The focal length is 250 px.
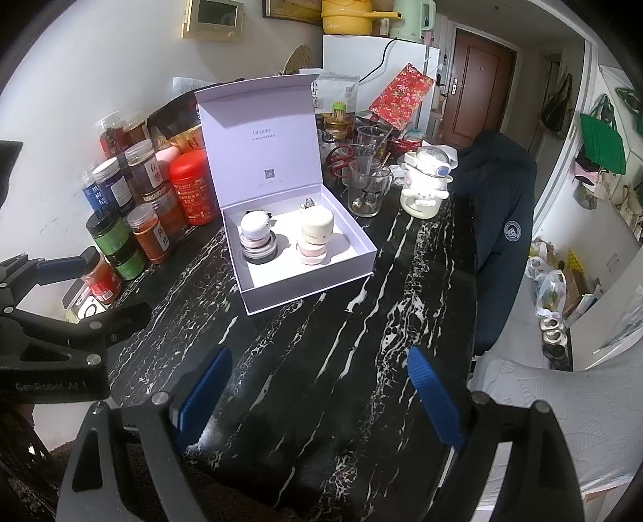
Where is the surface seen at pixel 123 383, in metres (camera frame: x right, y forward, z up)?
(-0.324, 0.286, -0.175)

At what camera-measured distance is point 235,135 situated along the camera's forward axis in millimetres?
396

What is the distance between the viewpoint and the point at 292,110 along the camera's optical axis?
40.8 cm

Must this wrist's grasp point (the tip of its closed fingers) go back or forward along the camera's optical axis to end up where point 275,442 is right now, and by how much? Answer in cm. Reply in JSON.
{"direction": "forward", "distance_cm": 13.3}

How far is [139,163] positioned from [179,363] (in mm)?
372

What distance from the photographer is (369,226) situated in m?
0.519

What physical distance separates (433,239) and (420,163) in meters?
0.169

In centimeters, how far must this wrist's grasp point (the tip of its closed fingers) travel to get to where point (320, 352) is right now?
22.6

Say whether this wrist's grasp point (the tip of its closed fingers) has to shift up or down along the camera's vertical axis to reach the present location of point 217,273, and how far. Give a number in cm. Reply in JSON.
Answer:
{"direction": "up", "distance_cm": 4.4}

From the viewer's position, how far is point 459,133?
9.748 feet

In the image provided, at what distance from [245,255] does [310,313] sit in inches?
6.42

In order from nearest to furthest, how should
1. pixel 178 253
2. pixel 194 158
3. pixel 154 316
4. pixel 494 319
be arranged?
pixel 154 316 < pixel 194 158 < pixel 178 253 < pixel 494 319

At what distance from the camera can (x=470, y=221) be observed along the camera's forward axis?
0.552m

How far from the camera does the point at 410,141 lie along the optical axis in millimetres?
711

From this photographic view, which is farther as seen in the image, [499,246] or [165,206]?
[499,246]

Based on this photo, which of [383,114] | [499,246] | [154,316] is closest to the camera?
[154,316]

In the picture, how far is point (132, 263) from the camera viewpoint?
0.399 meters

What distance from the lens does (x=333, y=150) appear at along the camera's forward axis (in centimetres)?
51.8

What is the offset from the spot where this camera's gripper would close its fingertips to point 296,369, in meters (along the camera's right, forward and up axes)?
(-0.032, 0.198, -0.092)

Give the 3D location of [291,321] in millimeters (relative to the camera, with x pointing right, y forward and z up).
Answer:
(-42, 375, -67)

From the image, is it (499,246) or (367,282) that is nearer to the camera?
(367,282)

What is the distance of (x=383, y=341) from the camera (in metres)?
0.354

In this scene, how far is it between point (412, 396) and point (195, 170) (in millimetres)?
550

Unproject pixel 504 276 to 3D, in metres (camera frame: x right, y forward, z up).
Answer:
(0.495, 0.525, 0.005)

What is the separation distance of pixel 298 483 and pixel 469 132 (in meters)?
4.439

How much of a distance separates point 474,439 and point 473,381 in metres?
0.725
